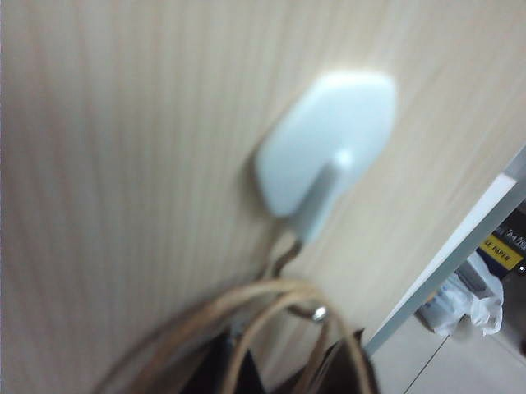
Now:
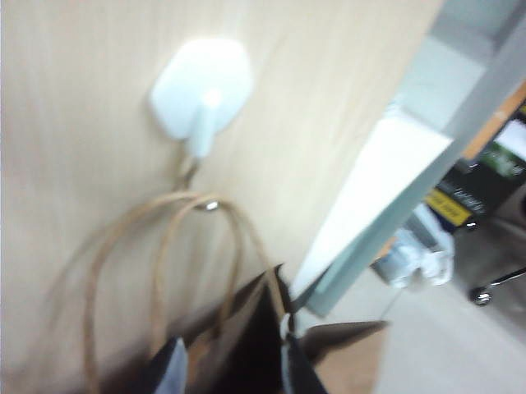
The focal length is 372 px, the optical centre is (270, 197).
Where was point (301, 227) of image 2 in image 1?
[380, 297]
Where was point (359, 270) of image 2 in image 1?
[403, 316]
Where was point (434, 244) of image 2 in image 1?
[482, 289]
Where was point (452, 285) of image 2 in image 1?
[503, 335]
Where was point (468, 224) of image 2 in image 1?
[519, 268]
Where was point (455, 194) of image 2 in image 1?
[508, 235]
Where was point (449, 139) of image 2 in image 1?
[513, 182]
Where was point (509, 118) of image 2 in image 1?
out of view
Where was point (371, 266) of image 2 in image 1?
[416, 312]
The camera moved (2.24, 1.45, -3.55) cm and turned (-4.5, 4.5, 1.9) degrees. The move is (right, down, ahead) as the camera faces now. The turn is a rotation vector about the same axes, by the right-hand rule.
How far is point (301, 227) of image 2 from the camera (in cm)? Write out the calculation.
Match in image 1: (380, 297)
Lens distortion: small
With the camera's turn undone = (380, 297) rotated by (4.5, -4.5, -1.9) degrees = (350, 262)
Shift in x = 350 - 301 = 49 px
Pixels from centre = 350 - 270 = 80 px
Depth = (focal length * move right - pixels from centre * move ahead) / shift = (372 * 2.24 - 80 * (-3.55)) / 49 = (833.28 - (-284)) / 49 = 1117.28 / 49 = 22.8 cm
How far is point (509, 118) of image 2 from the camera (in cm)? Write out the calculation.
Match in image 1: out of view, so can't triangulate
Estimated depth ≈ 91.5 cm
